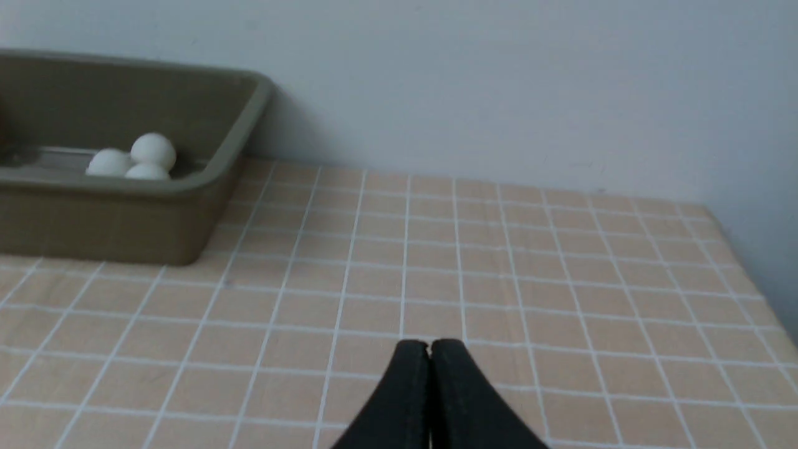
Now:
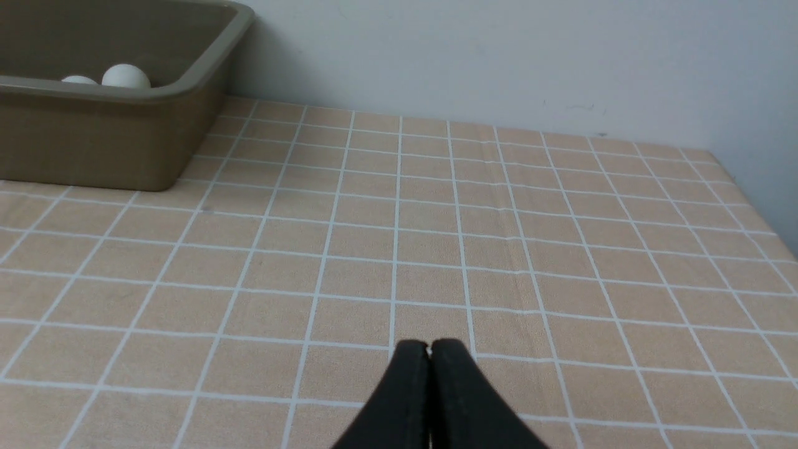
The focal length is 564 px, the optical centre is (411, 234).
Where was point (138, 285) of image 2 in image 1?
[167, 367]
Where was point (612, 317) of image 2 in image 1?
[602, 391]
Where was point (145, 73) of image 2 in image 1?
[170, 141]
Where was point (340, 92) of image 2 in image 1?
[351, 153]
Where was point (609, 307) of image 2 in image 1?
[600, 381]
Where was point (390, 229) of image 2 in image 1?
[397, 300]
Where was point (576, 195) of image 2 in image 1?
[574, 259]
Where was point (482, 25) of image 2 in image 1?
[484, 94]
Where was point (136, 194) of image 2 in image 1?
[163, 269]
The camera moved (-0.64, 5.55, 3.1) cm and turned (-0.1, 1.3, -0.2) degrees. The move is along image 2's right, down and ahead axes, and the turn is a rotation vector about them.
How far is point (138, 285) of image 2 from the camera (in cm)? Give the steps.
Same point in image 1: (167, 367)
Lens distortion: small
With the camera's turn undone = (167, 367) rotated by (0.1, -1.3, 0.2) degrees = (151, 366)
Shift in y = 366 - 285 = 81 px
Pixels from centre = 366 - 234 = 132 px
Depth = (focal length * move down - pixels from centre * move ahead) / shift = (564 * 5.55 - 132 * 3.1) / 81 = (3130.2 - 409.2) / 81 = 2721 / 81 = 33.6 cm
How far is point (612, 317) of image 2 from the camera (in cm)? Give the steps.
Same point in image 1: (602, 391)
Lens distortion: small
With the camera's turn undone = (602, 391) rotated by (0.1, -1.3, 0.2) degrees = (587, 389)
Shift in y = 389 - 317 = 72 px
Pixels from centre = 389 - 234 = 155 px
Depth = (focal length * move down - pixels from centre * move ahead) / shift = (564 * 5.55 - 155 * 3.1) / 72 = (3130.2 - 480.5) / 72 = 2649.7 / 72 = 36.8 cm
